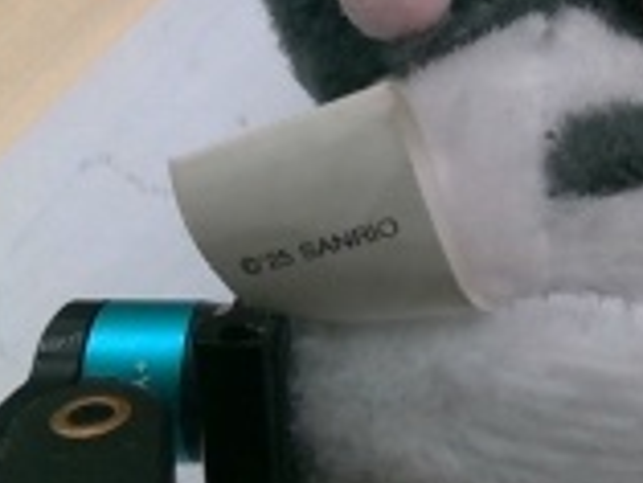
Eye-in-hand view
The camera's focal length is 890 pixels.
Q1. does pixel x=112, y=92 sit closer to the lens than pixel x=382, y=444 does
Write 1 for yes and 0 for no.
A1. 0

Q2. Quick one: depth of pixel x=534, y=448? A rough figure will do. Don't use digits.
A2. eight centimetres

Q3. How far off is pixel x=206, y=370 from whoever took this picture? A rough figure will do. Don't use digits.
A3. eight centimetres

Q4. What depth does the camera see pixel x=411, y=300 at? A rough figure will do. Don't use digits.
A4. eight centimetres

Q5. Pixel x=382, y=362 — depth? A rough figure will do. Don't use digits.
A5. eight centimetres

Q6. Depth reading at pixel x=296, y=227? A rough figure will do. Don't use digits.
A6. eight centimetres

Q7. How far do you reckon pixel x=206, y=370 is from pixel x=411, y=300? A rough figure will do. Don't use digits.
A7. two centimetres

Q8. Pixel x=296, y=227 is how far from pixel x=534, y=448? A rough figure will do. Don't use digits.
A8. three centimetres

